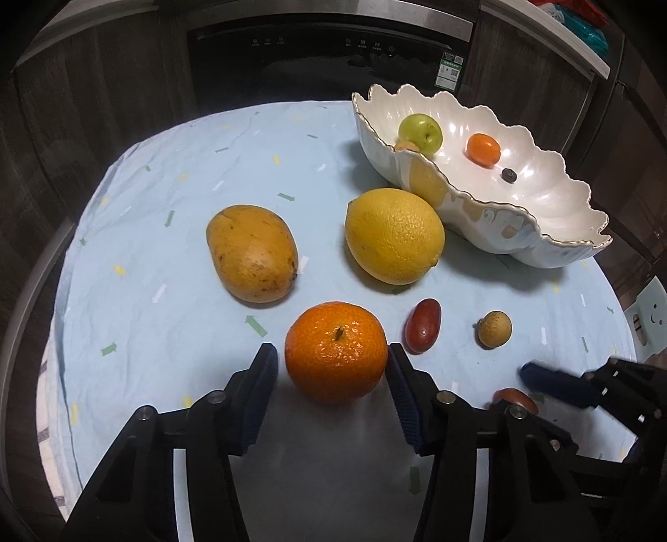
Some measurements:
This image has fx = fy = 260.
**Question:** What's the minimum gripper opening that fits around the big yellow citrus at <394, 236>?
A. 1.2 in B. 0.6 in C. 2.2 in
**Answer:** C. 2.2 in

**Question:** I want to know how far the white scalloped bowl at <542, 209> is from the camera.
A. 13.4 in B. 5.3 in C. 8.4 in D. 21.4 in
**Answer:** C. 8.4 in

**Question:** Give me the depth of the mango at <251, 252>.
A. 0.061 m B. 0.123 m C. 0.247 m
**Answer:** B. 0.123 m

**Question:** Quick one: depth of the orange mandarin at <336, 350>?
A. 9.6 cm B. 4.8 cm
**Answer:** A. 9.6 cm

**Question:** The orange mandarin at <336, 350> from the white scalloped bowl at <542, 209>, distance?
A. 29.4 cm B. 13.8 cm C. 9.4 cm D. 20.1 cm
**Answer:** A. 29.4 cm

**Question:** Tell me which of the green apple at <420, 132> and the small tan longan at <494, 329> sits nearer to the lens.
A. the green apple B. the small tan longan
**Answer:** B. the small tan longan

